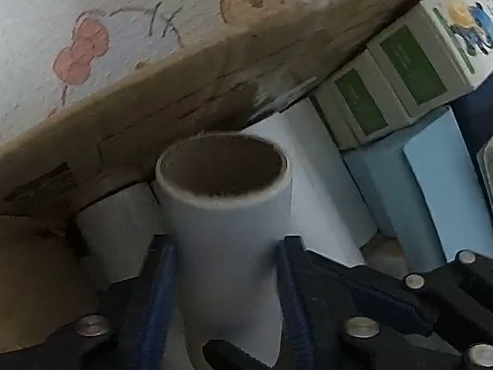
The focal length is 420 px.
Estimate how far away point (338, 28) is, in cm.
15.6
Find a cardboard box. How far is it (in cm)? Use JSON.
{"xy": [445, 46], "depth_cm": 17.8}
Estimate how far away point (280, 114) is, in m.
0.249
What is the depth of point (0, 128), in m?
0.256
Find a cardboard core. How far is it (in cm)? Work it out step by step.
Position in the image: (208, 165)
Opposite edges: (158, 166), (286, 166)
Apparent span = 286 - 158 = 128 px
Real span ~ 4.1 cm
Distance from the camera = focal length * real span / apparent span = 420 * 4.1 / 128 = 13.5 cm
